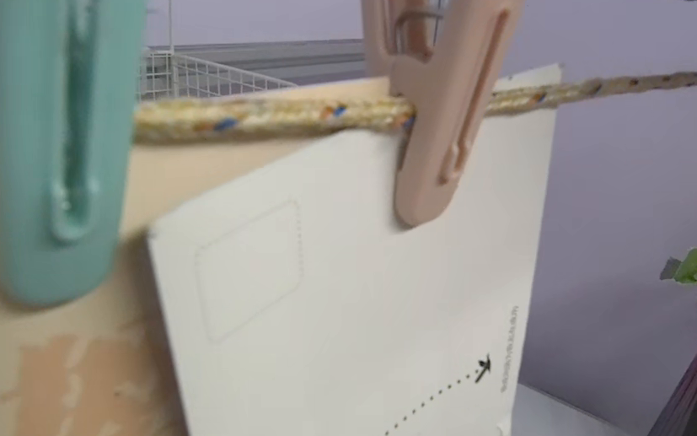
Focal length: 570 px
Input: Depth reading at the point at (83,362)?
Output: 7.4 centimetres
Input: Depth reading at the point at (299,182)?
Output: 8.7 centimetres
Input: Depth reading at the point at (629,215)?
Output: 71.5 centimetres
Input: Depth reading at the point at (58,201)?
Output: 6.1 centimetres
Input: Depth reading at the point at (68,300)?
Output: 6.8 centimetres
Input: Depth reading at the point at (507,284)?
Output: 14.6 centimetres
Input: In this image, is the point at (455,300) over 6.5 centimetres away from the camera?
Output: yep
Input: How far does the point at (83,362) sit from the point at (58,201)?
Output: 2.4 centimetres
